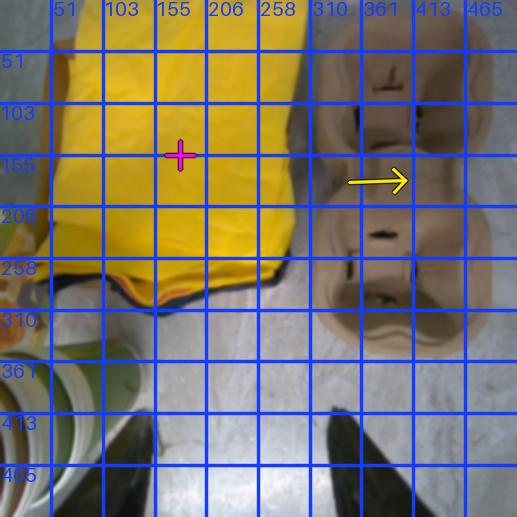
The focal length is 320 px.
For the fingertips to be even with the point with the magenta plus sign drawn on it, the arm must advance 206 millimetres.
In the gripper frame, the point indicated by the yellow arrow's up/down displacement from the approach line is 33 millimetres up.
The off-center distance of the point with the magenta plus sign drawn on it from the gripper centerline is 47 millimetres to the left.
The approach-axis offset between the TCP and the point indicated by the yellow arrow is 138 millimetres.
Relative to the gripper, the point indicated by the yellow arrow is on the right.
